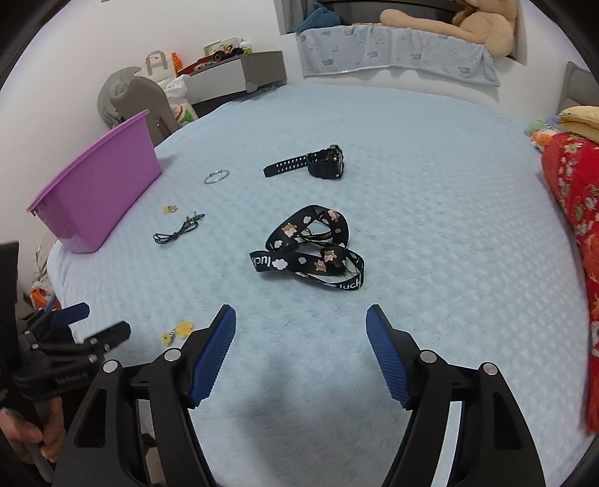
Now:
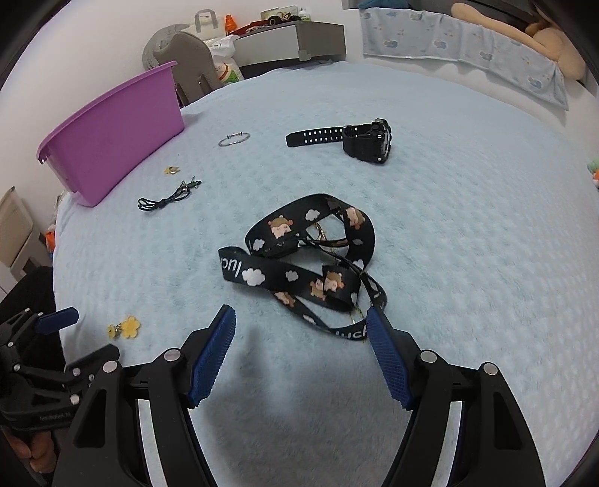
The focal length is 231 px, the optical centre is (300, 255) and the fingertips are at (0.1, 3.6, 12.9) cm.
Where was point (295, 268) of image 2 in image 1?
[304, 255]
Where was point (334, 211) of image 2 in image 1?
[319, 215]
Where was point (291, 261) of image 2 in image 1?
[300, 251]
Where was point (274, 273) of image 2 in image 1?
[292, 259]
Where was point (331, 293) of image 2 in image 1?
[330, 262]
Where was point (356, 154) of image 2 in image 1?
[320, 175]
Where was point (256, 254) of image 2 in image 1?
[278, 250]
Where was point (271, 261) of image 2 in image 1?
[288, 253]
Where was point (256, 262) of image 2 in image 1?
[280, 255]
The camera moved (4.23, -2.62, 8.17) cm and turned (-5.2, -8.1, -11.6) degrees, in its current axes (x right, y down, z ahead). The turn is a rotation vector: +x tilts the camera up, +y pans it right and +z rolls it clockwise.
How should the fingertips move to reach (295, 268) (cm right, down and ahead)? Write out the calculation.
In image 1: (304, 255)
Lens distortion: small
Without the rotation = (304, 255) rotated by (5.2, 8.1, 11.6) degrees = (339, 238)
Shift in x = 339 − 295 = 44 px
Pixels from centre = 339 − 300 = 39 px
Depth = (focal length × move right − pixels from centre × move ahead) / shift = (231 × 4.23 − 39 × 8.17) / 44 = (977.13 − 318.63) / 44 = 658.5 / 44 = 15.0 cm
Right of the camera = (x − centre x) × depth / focal length = (295 − 300) × 15.0 / 231 = -0.3 cm
Down from the camera = (y − centre y) × depth / focal length = (268 − 255) × 15.0 / 231 = 0.8 cm
From the fingertips = (right, down, depth) − fingertips = (-0.3, 0.8, 15.0) − (0.1, 3.6, 12.9) = (-0.4, -2.8, 2.1) cm
Between the fingers? no
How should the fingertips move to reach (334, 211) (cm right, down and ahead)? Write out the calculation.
In image 1: (319, 215)
Lens distortion: small
Without the rotation = (319, 215) rotated by (5.2, 8.1, 11.6) degrees = (363, 200)
Shift in x = 363 − 334 = 29 px
Pixels from centre = 363 − 300 = 63 px
Depth = (focal length × move right − pixels from centre × move ahead) / shift = (231 × 4.23 − 63 × 8.17) / 29 = (977.13 − 514.71) / 29 = 462.42 / 29 = 15.9 cm
Right of the camera ≈ 2.4 cm
Down from the camera ≈ -3.2 cm
From the fingertips = (right, down, depth) − fingertips = (2.4, -3.2, 15.9) − (0.1, 3.6, 12.9) = (2.3, -6.8, 3.0) cm
Between the fingers? no
